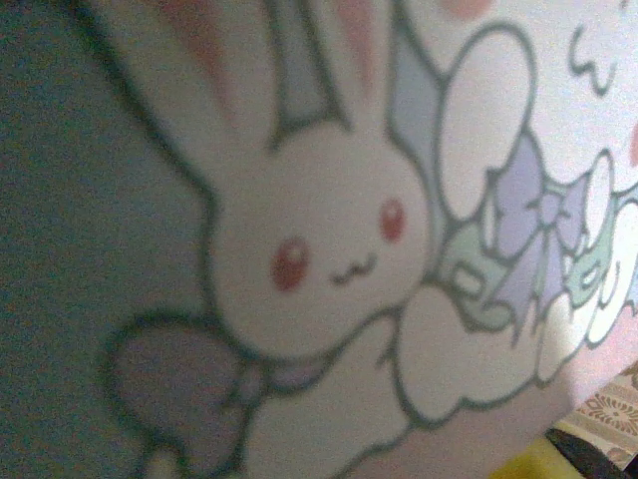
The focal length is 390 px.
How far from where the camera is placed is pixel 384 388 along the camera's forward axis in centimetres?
3.2

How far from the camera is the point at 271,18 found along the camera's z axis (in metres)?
0.023

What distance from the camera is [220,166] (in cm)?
2.3

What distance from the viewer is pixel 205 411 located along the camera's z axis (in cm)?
2.5

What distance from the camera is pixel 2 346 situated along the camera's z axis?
0.019 meters

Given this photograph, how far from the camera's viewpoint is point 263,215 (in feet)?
0.081

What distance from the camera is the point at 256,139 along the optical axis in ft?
0.078

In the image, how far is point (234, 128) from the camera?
0.075ft

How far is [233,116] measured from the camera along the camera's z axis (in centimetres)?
2.3

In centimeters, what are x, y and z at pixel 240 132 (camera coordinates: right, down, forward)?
(-0.5, -0.6, 2.3)

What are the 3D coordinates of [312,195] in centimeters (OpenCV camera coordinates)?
(-0.1, -0.3, 2.6)

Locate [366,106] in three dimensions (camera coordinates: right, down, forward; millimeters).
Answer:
(3, -9, 27)
